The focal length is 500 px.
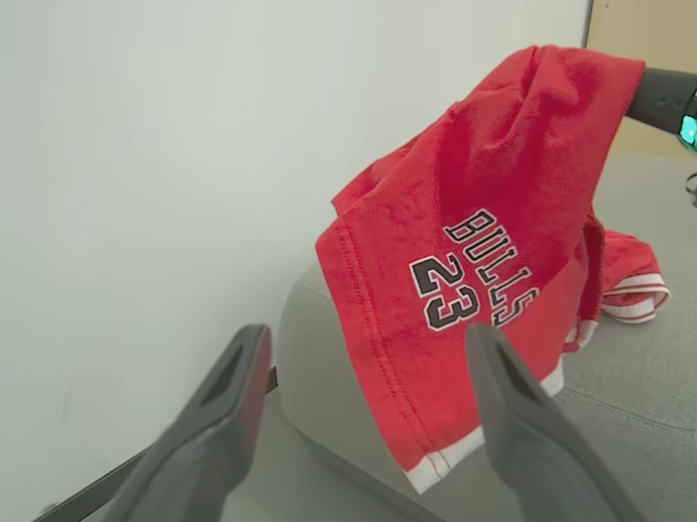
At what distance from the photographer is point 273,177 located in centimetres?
82.3

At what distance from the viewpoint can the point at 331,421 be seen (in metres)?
0.62

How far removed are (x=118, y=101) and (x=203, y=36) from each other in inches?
5.76

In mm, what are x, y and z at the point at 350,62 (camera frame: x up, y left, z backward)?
(353, -6, -883)

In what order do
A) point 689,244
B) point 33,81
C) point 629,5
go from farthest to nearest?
point 629,5
point 689,244
point 33,81

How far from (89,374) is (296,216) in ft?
1.33

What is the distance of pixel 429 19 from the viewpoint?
40.30 inches

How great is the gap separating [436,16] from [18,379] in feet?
3.24

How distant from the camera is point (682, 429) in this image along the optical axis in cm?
37.2

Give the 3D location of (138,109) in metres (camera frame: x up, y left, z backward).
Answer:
(0.189, 0.260, -0.631)

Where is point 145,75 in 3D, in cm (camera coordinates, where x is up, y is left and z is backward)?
(23.2, 25.1, -62.8)

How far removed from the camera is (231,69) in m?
0.71

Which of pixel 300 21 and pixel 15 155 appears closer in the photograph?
pixel 15 155

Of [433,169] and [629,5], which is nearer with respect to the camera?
[433,169]

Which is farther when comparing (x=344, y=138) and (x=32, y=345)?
(x=344, y=138)

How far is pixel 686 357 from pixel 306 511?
530 millimetres

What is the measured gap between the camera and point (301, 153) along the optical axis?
33.58 inches

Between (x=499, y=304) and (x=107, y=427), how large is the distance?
66.7 centimetres

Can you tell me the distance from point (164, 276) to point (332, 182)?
34.5 centimetres

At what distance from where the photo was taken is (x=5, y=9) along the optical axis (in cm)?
50.5

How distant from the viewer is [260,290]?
2.847 feet

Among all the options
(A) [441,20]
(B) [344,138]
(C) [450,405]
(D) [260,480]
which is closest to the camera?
(C) [450,405]

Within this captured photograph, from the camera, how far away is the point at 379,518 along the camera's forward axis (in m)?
0.67
